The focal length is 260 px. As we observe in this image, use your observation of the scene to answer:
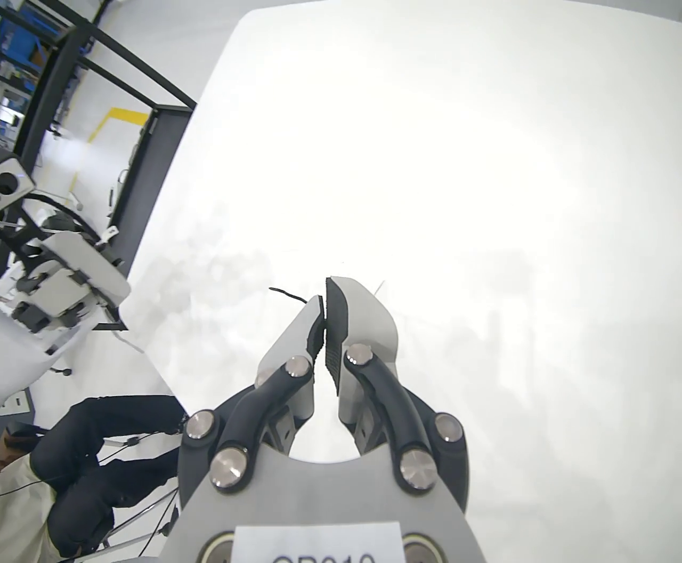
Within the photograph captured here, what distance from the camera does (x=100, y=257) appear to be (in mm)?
181

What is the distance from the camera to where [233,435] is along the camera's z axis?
6.4 centimetres

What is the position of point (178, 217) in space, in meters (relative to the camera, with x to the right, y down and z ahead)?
(-0.263, -0.120, 0.417)

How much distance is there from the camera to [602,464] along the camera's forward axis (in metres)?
0.158

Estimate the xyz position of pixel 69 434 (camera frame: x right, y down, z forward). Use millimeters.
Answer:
(-802, 428, 721)

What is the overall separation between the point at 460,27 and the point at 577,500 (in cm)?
43.7

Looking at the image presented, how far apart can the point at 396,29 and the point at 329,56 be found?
0.301 feet

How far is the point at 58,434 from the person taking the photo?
71.7 cm

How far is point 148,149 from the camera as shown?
3.073 ft

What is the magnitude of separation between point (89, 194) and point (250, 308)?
115.90 inches

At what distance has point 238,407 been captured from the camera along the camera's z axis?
0.238 feet

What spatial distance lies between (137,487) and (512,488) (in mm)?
1027

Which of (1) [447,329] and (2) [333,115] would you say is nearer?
(1) [447,329]

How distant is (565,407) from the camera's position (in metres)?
0.173

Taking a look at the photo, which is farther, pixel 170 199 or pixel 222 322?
pixel 170 199

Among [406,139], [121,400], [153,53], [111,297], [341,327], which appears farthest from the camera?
[153,53]

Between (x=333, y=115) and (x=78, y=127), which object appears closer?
(x=333, y=115)

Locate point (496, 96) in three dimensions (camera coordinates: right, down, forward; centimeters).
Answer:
(15.2, -18.1, 21.8)

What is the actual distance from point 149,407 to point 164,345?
28.88 inches

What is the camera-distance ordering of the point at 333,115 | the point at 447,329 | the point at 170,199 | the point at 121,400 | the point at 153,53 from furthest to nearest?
1. the point at 153,53
2. the point at 121,400
3. the point at 170,199
4. the point at 333,115
5. the point at 447,329

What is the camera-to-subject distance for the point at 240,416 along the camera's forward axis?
70 mm

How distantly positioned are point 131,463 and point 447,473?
1104mm

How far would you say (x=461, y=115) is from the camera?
232 millimetres
